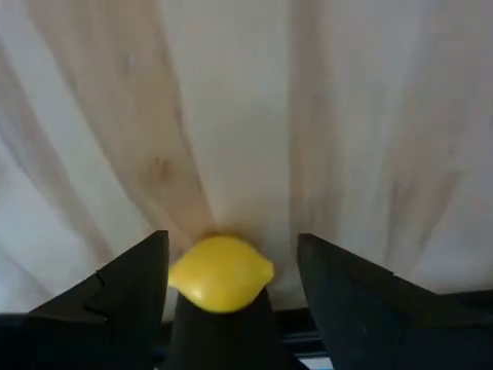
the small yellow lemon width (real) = 4.7 cm
